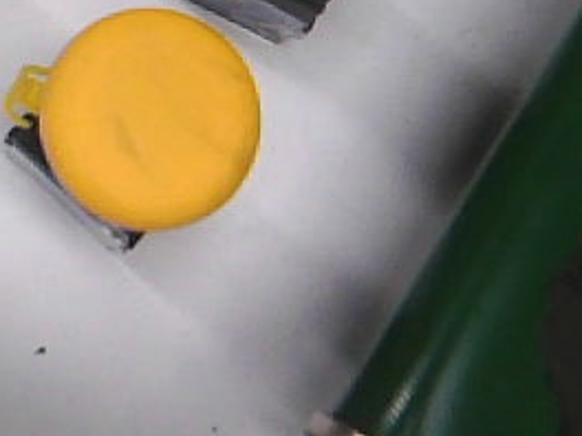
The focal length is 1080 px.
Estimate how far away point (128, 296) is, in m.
0.249
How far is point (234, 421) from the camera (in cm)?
24.8
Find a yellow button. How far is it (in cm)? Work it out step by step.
Location: (151, 111)
Edge pixels: (149, 9), (149, 230)
Size in pixels = 230 - 9 = 221 px
Physical size: about 3.8 cm
Distance = focal length * physical size / size in pixels = 1080 * 3.8 / 221 = 18.6 cm
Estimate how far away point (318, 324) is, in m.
0.255
